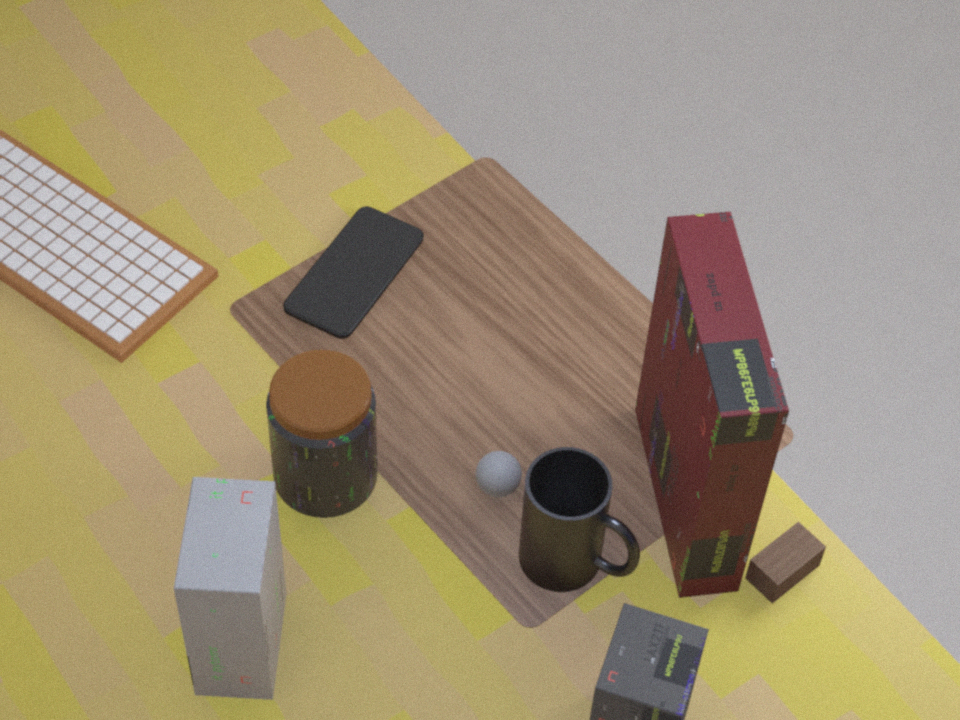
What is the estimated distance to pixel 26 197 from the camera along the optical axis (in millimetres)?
1782

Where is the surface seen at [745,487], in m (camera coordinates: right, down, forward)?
(0.203, 0.098, 1.430)

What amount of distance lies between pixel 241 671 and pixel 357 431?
0.695 ft

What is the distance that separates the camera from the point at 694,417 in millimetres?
1434

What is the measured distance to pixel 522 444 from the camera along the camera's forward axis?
64.80 inches

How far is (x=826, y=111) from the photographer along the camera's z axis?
2753 mm

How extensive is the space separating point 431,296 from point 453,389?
0.358 feet

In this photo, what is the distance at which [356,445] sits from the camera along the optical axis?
4.987 feet

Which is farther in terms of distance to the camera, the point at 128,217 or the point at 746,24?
the point at 746,24

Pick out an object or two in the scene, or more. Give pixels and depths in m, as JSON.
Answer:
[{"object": "box", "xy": [231, 587], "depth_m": 1.357}, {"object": "mug", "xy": [569, 540], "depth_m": 1.491}]

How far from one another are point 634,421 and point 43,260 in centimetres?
56.7

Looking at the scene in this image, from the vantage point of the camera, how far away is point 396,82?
1913mm

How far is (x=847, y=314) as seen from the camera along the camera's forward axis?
252.2 cm

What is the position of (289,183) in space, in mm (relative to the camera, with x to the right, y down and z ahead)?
(-186, -172, 1824)

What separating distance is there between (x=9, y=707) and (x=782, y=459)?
1183 millimetres

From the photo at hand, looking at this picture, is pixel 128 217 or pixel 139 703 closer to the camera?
pixel 139 703

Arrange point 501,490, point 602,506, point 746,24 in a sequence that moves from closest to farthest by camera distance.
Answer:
point 602,506
point 501,490
point 746,24

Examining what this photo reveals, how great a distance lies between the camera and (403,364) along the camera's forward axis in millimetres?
1695
